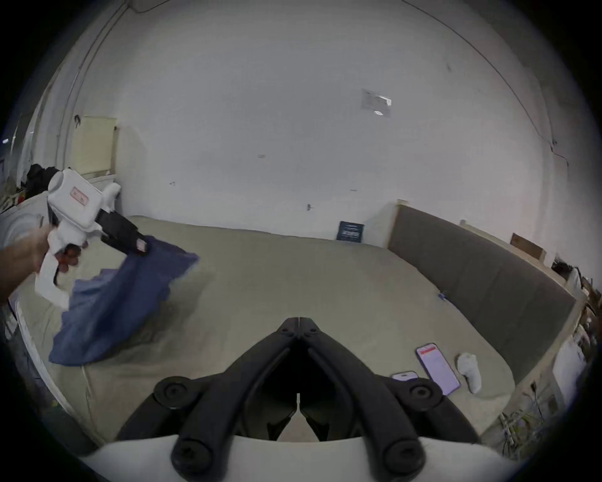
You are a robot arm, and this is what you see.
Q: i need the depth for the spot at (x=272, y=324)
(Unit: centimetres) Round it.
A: 42 cm
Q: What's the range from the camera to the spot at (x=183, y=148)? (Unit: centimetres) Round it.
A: 92 cm
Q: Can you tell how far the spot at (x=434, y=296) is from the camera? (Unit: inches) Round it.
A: 22 in
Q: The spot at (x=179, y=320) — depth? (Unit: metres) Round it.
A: 0.35 m
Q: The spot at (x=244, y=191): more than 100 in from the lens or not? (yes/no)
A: No
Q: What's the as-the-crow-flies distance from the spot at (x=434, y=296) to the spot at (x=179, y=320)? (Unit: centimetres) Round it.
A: 84 cm
